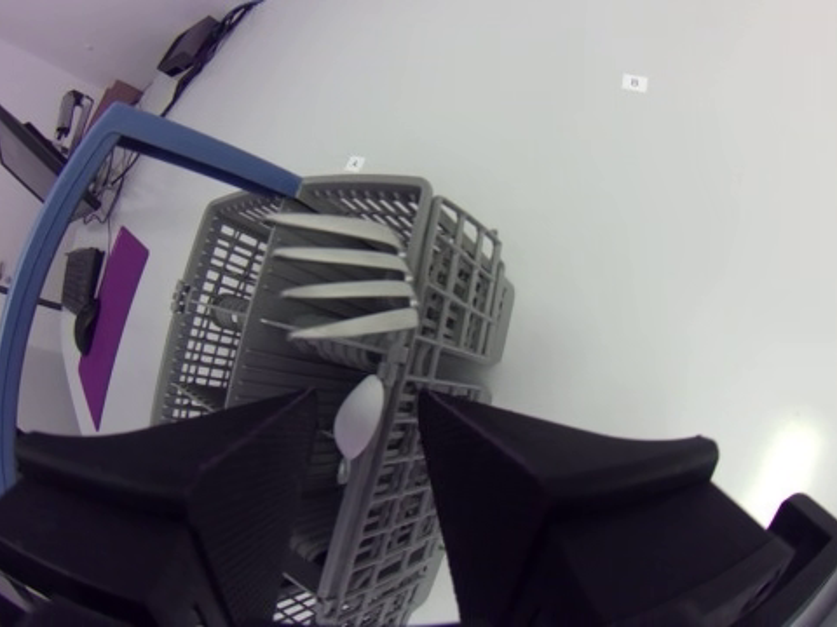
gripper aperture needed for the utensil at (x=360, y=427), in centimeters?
1.3 centimeters
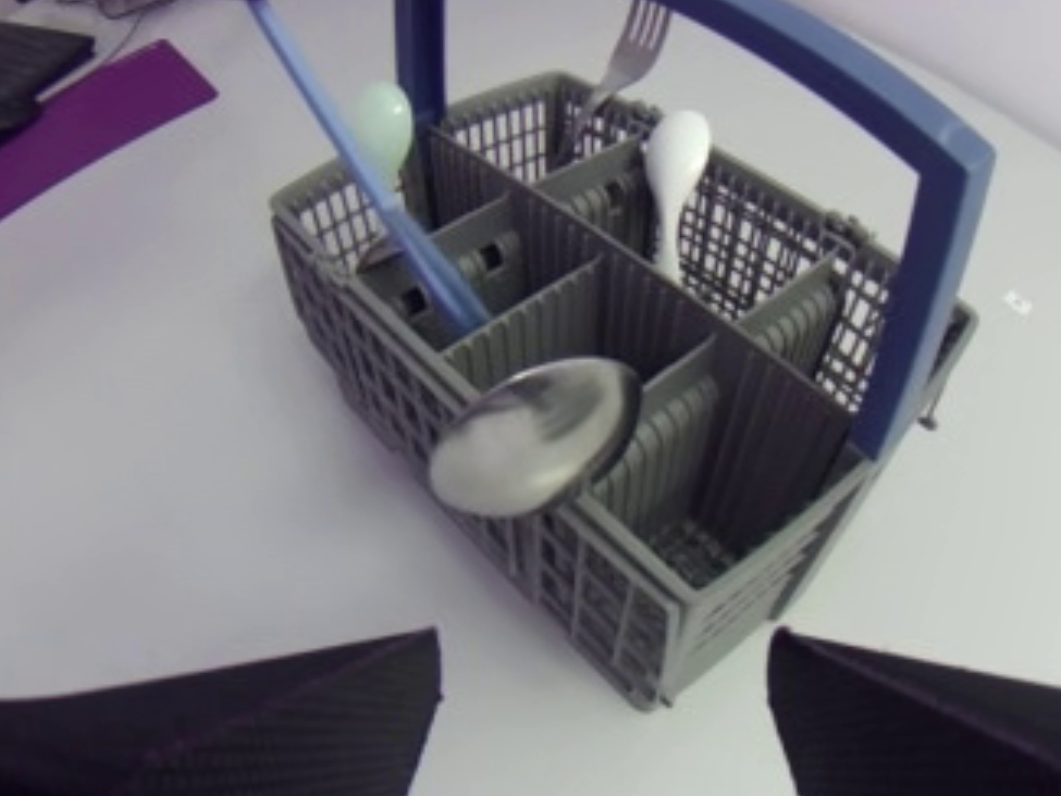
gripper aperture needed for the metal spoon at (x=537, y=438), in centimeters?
2.6 centimeters
